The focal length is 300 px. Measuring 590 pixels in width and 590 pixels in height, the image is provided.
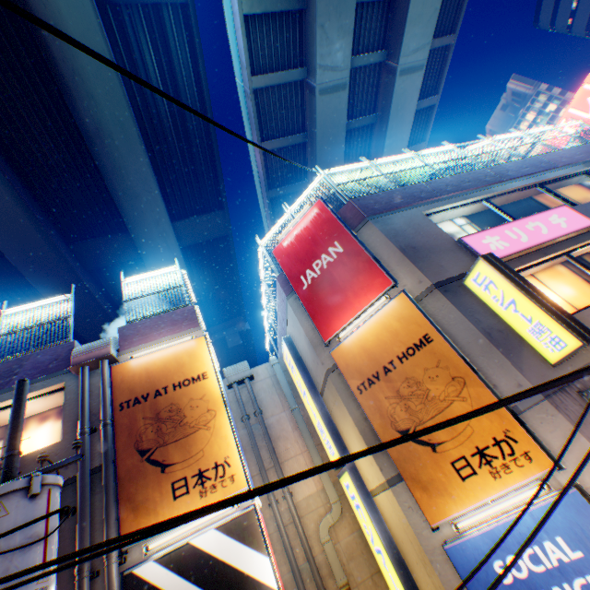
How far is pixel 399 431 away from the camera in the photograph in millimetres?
6777

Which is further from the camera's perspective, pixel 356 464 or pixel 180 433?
pixel 356 464

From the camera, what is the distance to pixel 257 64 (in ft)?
53.1

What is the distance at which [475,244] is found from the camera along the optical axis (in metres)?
8.18

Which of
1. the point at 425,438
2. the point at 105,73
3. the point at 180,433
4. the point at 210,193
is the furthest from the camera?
the point at 210,193

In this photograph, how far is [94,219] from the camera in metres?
19.4

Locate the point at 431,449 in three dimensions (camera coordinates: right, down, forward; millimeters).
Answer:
(2920, 3294, 6293)

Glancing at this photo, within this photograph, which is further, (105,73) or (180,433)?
(105,73)

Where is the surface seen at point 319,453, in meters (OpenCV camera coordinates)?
(0.87, 5.60, 10.45)

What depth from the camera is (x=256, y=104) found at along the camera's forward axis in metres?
17.6

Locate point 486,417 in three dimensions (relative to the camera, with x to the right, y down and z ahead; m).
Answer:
(3.79, 2.42, 5.85)

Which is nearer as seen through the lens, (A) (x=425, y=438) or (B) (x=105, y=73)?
(A) (x=425, y=438)

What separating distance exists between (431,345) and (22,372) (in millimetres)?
11038

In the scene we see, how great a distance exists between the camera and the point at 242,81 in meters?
17.1

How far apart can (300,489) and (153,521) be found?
504 cm

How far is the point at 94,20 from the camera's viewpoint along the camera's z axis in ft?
40.2

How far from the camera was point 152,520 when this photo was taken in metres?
6.15

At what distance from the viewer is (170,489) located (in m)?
6.50

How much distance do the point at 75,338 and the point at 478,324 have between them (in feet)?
100

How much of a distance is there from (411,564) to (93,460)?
7902mm

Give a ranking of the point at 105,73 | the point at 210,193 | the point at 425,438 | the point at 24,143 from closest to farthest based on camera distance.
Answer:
the point at 425,438 < the point at 105,73 < the point at 24,143 < the point at 210,193

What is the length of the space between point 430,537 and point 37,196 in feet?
77.4

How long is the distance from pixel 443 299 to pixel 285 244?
18.8ft
